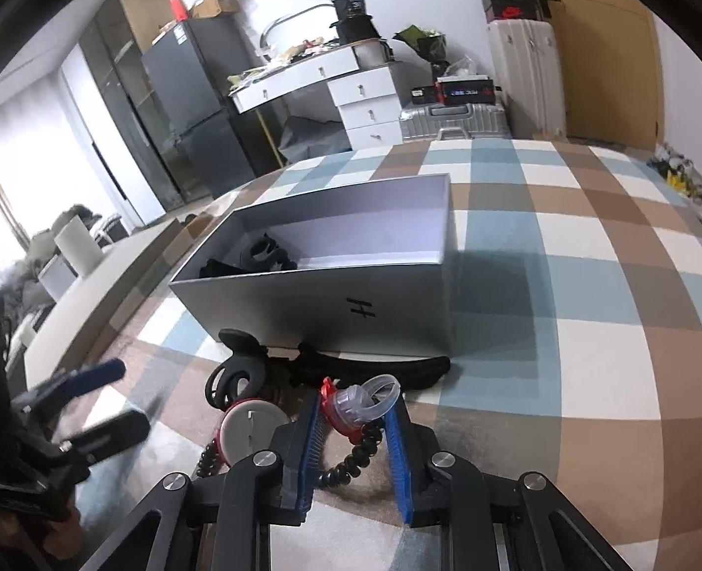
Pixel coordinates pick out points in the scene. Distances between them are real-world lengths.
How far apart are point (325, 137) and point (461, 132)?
0.916 meters

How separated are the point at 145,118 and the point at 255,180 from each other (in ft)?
7.363

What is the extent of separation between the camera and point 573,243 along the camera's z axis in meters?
0.189

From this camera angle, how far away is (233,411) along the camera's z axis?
0.127 metres

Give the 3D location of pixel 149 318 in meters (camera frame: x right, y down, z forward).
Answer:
(-0.235, 0.032, 0.297)

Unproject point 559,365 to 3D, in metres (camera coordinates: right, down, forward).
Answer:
(0.109, 0.039, 0.128)

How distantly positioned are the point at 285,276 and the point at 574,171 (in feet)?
1.141

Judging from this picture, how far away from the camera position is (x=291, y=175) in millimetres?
494

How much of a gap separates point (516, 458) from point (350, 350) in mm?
107

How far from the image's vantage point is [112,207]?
2432mm

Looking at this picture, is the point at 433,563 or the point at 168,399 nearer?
the point at 433,563

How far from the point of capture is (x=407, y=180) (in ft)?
0.619

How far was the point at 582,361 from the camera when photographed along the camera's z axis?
12.4cm

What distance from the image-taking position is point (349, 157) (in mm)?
476

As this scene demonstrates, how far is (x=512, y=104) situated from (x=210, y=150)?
1.830 metres

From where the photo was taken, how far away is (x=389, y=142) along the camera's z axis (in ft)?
4.963

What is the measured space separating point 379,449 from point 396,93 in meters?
1.586

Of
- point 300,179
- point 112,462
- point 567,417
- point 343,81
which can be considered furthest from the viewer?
point 343,81

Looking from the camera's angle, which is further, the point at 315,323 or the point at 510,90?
the point at 510,90

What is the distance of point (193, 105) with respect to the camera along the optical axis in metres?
1.544

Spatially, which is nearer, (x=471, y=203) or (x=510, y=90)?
(x=471, y=203)

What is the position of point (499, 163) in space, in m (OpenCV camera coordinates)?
(0.180, -0.156, 0.323)

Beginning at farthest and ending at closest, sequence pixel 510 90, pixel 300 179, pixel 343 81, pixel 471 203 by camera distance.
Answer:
pixel 343 81 > pixel 510 90 > pixel 300 179 > pixel 471 203
